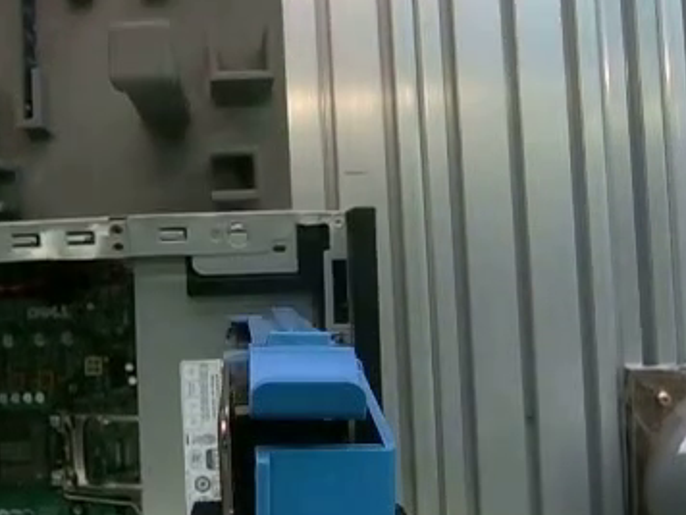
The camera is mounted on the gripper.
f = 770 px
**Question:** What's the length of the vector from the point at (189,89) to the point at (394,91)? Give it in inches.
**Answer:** 5.2

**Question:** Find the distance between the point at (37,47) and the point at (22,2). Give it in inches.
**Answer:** 1.2

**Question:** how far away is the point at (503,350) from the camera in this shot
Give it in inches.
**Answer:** 19.9

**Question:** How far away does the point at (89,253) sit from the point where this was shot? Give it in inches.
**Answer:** 11.9

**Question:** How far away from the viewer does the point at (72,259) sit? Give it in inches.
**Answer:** 11.9

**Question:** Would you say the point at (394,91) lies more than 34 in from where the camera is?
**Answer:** No

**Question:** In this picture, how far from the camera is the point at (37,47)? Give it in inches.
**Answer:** 18.0

